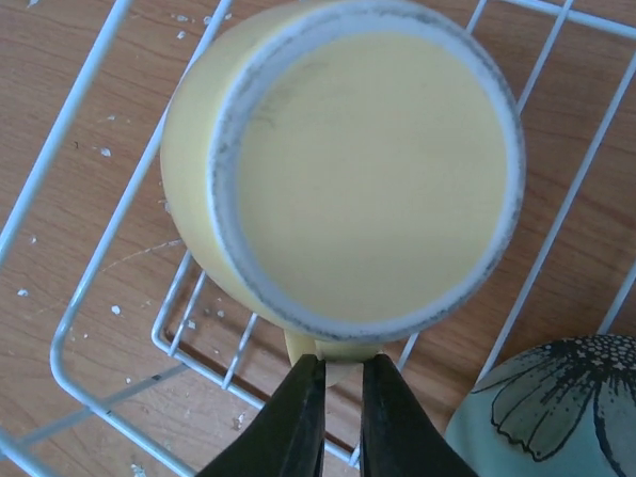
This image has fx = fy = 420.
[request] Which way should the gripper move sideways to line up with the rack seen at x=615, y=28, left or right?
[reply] right
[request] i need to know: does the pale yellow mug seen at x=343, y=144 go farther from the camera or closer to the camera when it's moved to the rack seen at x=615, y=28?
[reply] farther
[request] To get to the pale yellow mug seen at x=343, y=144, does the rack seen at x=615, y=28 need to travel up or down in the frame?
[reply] down
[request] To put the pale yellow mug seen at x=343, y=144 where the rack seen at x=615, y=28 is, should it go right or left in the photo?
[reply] right
